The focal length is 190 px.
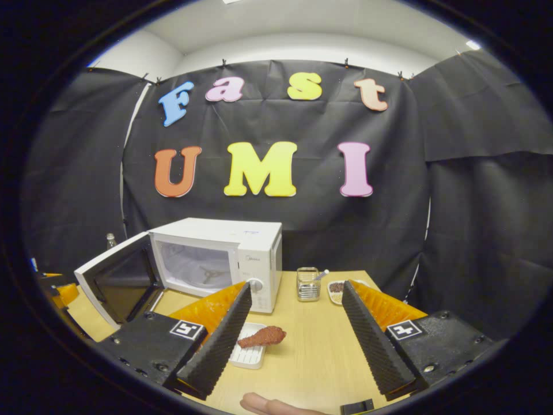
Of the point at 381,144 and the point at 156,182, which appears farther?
the point at 156,182

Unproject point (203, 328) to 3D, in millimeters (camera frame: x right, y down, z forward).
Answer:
(-38, 67, 67)

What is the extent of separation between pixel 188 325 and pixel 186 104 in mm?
1226

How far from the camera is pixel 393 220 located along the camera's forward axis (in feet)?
2.601

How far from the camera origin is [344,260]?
845mm

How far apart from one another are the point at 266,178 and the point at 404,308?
2.778ft

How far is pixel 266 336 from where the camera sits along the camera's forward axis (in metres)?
0.262

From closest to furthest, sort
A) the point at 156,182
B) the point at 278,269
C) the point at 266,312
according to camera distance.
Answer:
1. the point at 266,312
2. the point at 278,269
3. the point at 156,182

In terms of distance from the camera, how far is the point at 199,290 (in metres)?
0.510

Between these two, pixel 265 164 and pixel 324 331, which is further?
pixel 265 164

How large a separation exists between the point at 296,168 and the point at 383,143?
0.473m

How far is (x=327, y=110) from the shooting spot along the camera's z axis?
827 mm

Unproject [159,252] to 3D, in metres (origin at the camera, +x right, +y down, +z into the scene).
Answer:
(-0.402, 0.167, 0.519)

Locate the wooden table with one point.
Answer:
(312, 351)

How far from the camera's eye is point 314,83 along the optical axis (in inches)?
32.34

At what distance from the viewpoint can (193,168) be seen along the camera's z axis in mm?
891

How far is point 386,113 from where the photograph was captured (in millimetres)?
760

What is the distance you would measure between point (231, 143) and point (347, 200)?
669 mm
